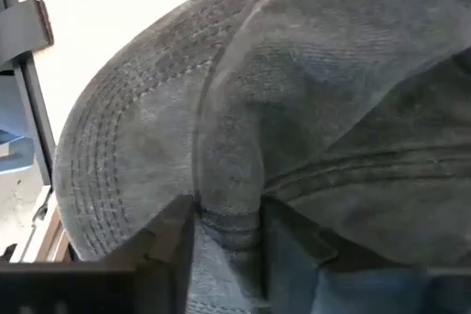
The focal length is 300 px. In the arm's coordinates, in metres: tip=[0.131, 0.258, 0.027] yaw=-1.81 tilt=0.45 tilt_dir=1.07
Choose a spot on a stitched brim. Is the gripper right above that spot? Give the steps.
Stitched brim: at (106, 131)
Going straight down, the gripper lands at: (222, 202)
Offset right in the image ≈ -0.050 m
Offset up in the image ≈ 0.023 m
Image right, in the arm's axes = (cos(yaw), sin(yaw)) = (cos(-1.81), sin(-1.81)) = (-0.237, -0.972)
Image up, in the arm's axes = (-sin(yaw), cos(yaw)) = (0.972, -0.237)
Move = offset right × image right + offset up × image up = -0.050 × (-0.237, -0.972) + 0.023 × (0.972, -0.237) = (0.034, 0.043) m
Goal = tip + move = (0.131, 0.258) + (0.034, 0.043) = (0.165, 0.301) m
Distance to move = √(0.034² + 0.043²) = 0.055 m
Lined up (within 0.02 m)? 0.055 ≥ 0.02, so no
